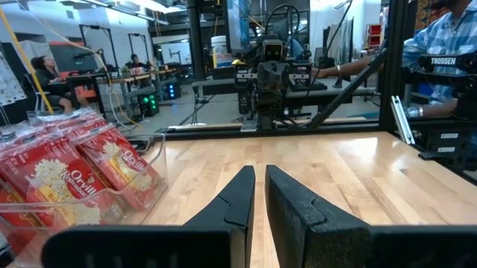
Judging from the image, the red Orville packet at pixel x=109, y=152 is about 0.16m long.
The nearer to the camera, of the small code label at pixel x=448, y=135 and the red Orville packet at pixel x=109, y=152, is the red Orville packet.
distance from the small code label at pixel x=448, y=135 to the red Orville packet at pixel x=109, y=152 is roughly 0.89m
